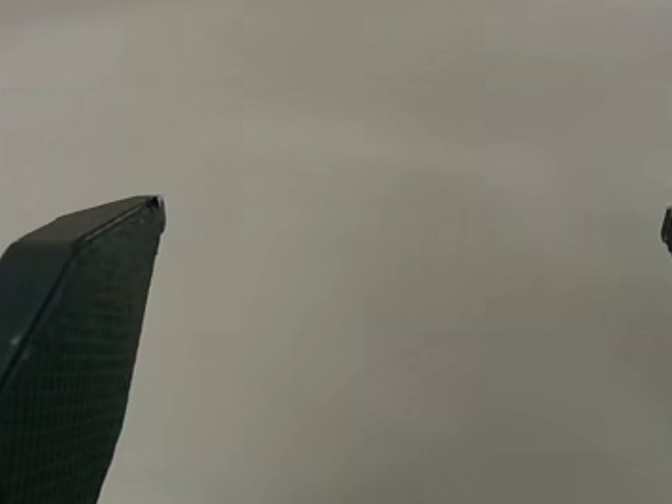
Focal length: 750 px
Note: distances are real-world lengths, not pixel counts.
What's the as-the-crow-flies distance from pixel x=136, y=355 to pixel x=80, y=225?

1.9cm

Where along the depth axis is pixel x=34, y=501, counting from the camera?

6.7cm

For this image, determine the depth of pixel x=85, y=425.

7.7cm

